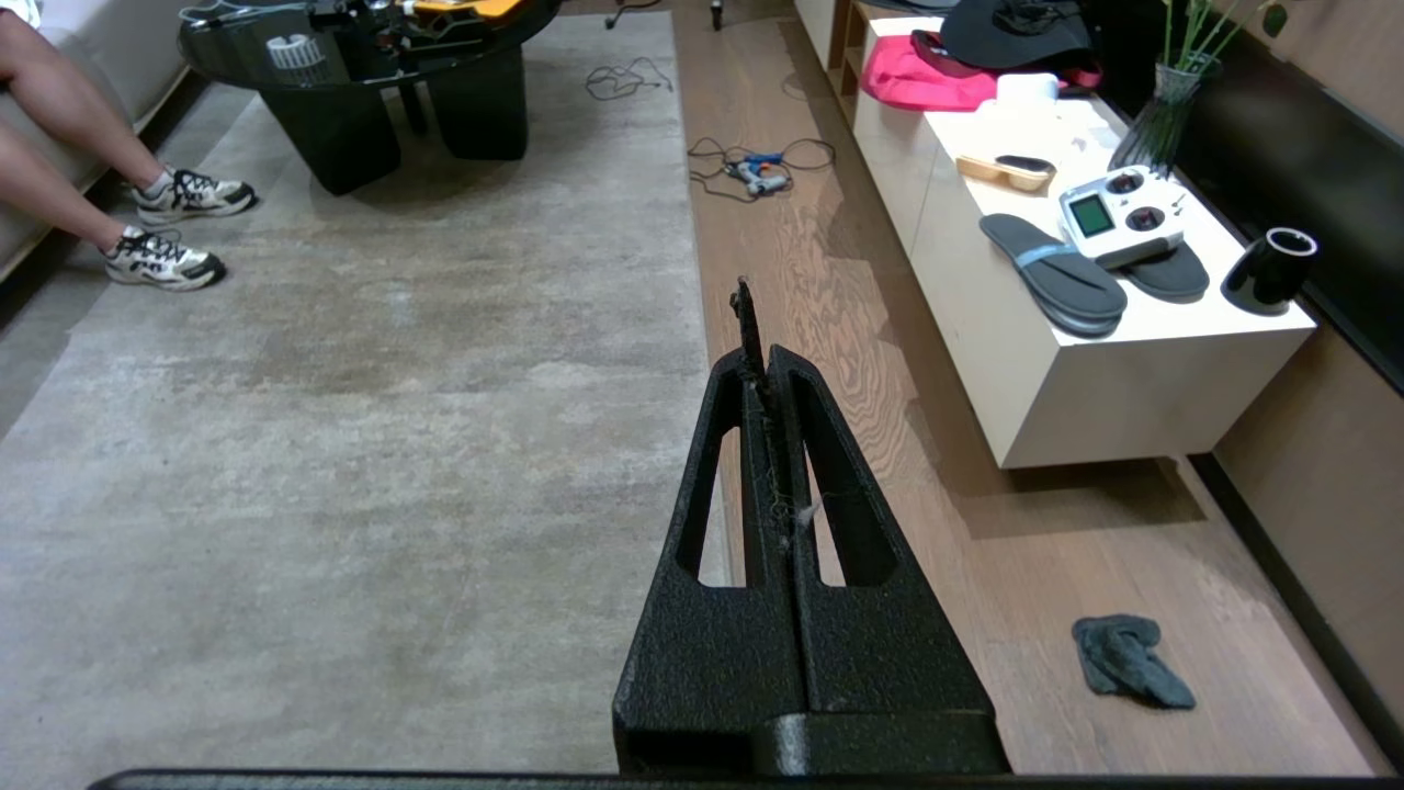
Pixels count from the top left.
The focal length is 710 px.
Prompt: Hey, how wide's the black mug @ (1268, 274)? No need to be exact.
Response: 86 millimeters

